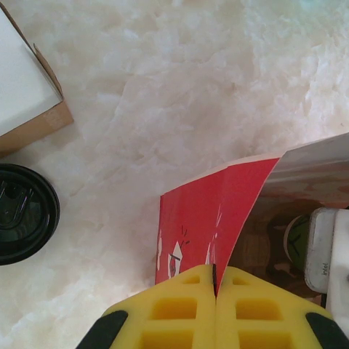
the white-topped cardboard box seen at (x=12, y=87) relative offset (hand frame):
18.5 cm to the left; 3.3 cm up; 19.5 cm forward
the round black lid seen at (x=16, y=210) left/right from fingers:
18.6 cm to the left
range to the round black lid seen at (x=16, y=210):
26.3 cm
